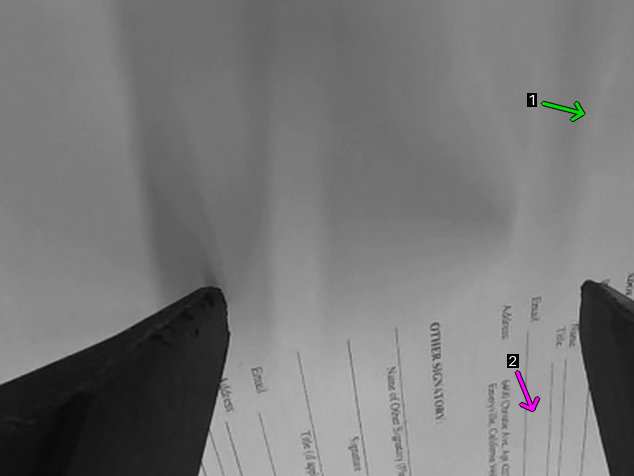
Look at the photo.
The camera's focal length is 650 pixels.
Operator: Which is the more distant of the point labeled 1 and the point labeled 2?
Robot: The point labeled 2
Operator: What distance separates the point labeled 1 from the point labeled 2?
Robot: Roughly 0.098 m
